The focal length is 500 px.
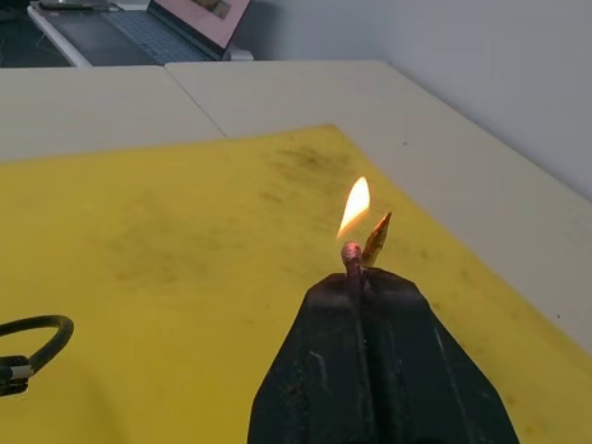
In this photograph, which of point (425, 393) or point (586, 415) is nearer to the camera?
point (425, 393)

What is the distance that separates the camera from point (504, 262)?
0.43m

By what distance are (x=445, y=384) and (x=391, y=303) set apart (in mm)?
17

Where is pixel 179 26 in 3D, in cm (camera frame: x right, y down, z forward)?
(-24.4, -41.1, 104.6)

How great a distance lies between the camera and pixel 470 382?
2.55 inches

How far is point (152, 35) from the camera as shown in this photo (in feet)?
3.34

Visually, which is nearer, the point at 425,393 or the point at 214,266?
the point at 425,393

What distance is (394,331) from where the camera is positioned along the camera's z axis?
0.233ft

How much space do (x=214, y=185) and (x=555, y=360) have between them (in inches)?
11.37

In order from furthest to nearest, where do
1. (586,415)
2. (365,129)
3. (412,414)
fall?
(365,129)
(586,415)
(412,414)

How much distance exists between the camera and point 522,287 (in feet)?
1.33

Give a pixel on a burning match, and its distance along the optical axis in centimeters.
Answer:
(351, 255), 10.3 centimeters

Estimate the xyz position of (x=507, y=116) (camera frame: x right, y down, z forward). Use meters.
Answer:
(0.280, -0.140, 0.644)

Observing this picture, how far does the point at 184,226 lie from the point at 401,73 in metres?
0.53

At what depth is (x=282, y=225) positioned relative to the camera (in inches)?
15.11

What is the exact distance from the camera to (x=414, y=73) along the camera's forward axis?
2.463ft

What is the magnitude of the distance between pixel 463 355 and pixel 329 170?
0.40m

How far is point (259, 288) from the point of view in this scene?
326 mm
